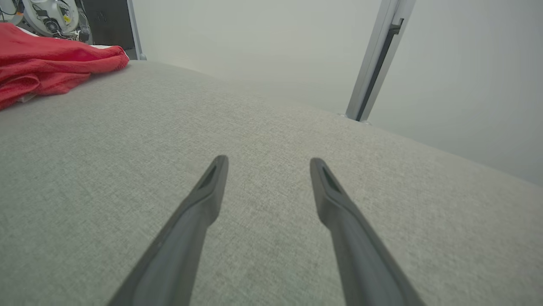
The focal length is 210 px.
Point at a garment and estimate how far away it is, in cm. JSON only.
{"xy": [46, 68], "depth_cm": 26.5}
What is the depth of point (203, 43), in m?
0.773
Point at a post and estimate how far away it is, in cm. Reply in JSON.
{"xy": [373, 63], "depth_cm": 53.2}
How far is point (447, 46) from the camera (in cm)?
43.6
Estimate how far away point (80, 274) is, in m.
0.108
